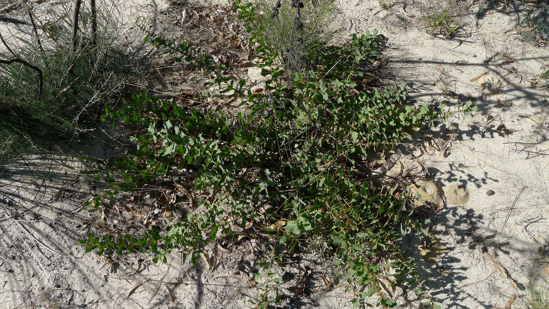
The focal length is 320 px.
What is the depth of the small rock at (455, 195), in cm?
258.4
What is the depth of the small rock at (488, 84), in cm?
294.5
